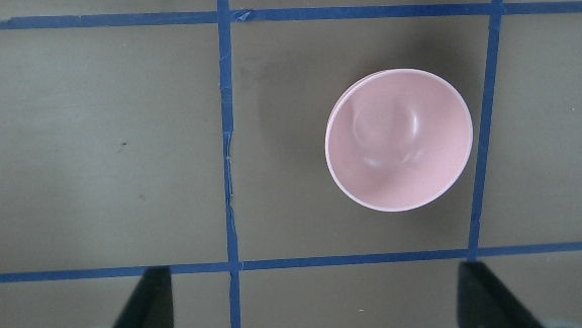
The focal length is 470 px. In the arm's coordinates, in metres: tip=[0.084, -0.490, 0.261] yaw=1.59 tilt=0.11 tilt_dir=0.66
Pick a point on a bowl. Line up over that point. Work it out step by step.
Bowl: pixel (399, 129)
Spot straight below the gripper: (273, 116)
Error right in the picture ≈ 0.113 m
Error up in the picture ≈ -0.015 m
Picture right, in the arm's axes = (cos(yaw), sin(yaw)) = (cos(1.59), sin(1.59)) = (-0.019, 1.000)
Picture up, in the arm's axes = (-sin(yaw), cos(yaw)) = (-1.000, -0.019)
Move = error right × picture right + error up × picture up = 0.113 × (-0.019, 1.000) + (-0.015) × (-1.000, -0.019) = (0.013, 0.113) m
Target = tip + move = (0.084, -0.490) + (0.013, 0.113) = (0.097, -0.377) m
Distance to move = √(0.013² + 0.113²) = 0.114 m
Lined up already (within 0.02 m)? 0.114 ≥ 0.02, so no
